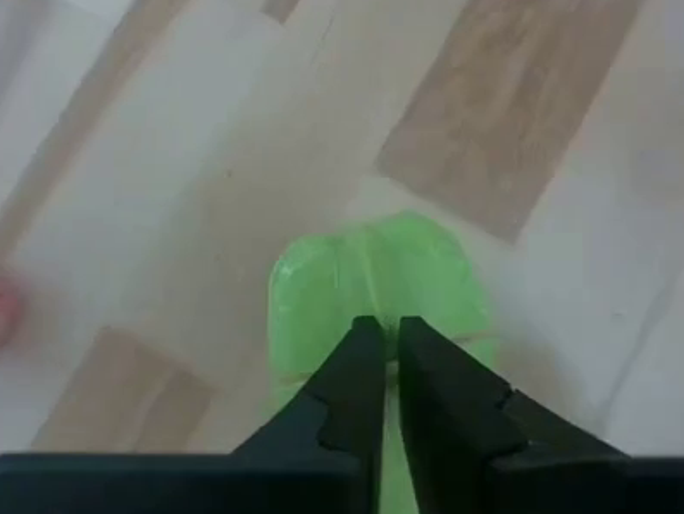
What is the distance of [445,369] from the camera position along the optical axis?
0.268 feet

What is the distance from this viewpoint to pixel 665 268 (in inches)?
6.19

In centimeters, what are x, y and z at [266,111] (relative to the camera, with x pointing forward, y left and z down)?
(16.2, 2.2, -4.2)

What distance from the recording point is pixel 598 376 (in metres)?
0.155

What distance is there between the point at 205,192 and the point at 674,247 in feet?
0.438

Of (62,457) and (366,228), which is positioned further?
(366,228)

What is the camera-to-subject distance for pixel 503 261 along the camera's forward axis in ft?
0.517

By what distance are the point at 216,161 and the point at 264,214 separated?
0.069ft

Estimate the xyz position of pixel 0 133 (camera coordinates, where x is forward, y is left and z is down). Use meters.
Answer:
(0.162, 0.100, -0.036)

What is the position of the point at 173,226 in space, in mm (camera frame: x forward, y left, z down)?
(159, 48, -9)

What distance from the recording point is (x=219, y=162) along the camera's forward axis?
16.1cm

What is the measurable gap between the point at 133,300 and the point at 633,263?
5.53 inches

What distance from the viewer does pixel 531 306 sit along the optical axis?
15.6cm

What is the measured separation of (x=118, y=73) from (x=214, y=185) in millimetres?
45

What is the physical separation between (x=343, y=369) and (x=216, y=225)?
0.293 ft

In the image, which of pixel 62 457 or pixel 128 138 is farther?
pixel 128 138

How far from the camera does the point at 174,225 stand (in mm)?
159

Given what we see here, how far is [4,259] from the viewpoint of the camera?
15.8cm

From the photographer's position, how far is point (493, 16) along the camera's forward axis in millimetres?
164

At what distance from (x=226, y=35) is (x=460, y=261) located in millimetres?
95

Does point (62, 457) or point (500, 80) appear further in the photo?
point (500, 80)
